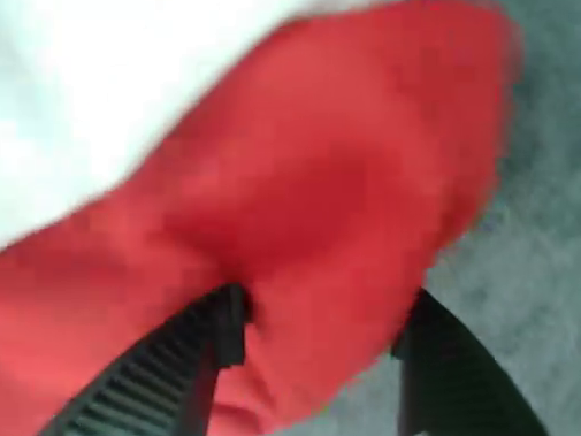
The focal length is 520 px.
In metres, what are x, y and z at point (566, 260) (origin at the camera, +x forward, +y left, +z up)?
(0.149, -0.077, -0.012)

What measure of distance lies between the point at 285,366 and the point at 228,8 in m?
0.07

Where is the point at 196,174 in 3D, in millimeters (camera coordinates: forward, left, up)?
(98, 18, 8)

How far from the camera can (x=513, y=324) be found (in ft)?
0.51

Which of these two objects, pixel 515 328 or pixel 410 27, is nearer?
pixel 410 27

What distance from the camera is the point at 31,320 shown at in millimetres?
106

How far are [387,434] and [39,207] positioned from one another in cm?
12.8

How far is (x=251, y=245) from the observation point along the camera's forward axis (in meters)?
0.10

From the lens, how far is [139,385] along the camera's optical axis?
9.3 cm

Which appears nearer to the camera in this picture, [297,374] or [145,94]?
[145,94]

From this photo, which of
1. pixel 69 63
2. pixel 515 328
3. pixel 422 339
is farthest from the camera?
pixel 515 328

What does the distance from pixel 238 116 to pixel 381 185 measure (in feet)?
0.09

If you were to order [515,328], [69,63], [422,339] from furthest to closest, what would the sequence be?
[515,328]
[422,339]
[69,63]

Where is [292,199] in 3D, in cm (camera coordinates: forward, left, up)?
(9.8, 0.0, 0.3)

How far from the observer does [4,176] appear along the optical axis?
0.294 feet

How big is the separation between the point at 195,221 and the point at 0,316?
0.148 ft

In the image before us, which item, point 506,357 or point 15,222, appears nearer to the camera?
point 15,222

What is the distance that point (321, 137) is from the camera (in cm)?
9.3

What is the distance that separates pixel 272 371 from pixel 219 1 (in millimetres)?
76

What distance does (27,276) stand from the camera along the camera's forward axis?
103 mm

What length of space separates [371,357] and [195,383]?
1.47 inches

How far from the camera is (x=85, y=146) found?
9.2 centimetres

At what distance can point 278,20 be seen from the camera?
0.09 meters
